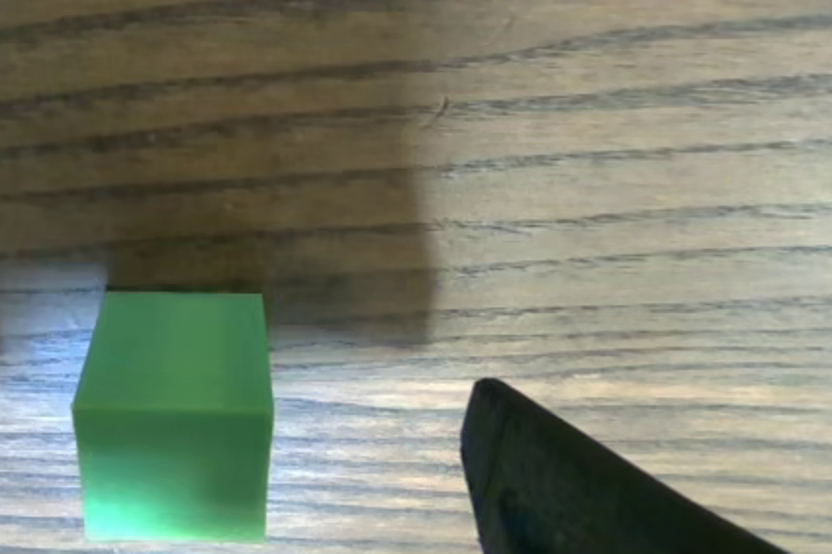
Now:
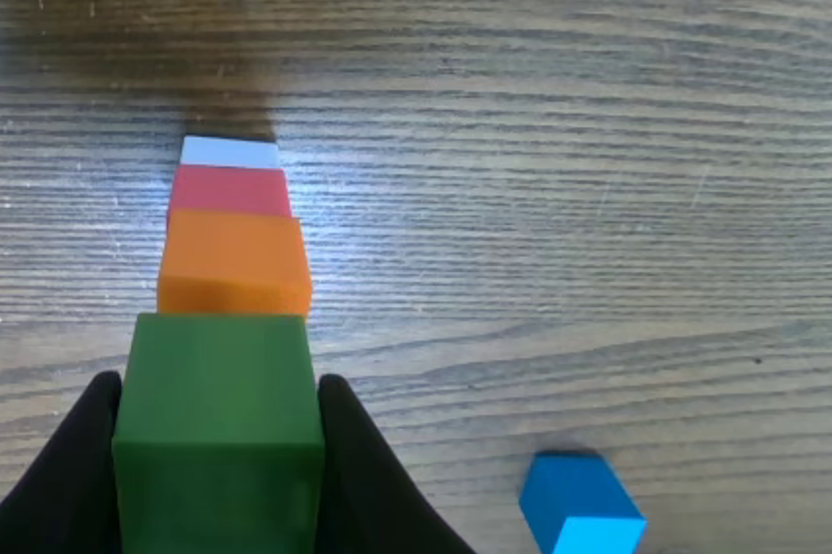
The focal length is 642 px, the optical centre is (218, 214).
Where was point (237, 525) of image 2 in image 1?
moved
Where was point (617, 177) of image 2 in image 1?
out of view
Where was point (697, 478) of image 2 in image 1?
out of view
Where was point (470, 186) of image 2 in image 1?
out of view
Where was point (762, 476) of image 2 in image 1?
out of view
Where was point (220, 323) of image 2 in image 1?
moved
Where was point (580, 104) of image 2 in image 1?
out of view
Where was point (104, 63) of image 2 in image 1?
out of view
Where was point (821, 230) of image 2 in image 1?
out of view
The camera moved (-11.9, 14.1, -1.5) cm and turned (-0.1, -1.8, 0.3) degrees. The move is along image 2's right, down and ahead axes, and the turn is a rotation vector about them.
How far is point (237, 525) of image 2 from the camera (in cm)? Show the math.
Same point in image 1: it moved, so can't triangulate
Depth: about 8.4 cm
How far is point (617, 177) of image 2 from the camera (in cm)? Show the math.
Same point in image 1: out of view, so can't triangulate
Depth: about 17.9 cm
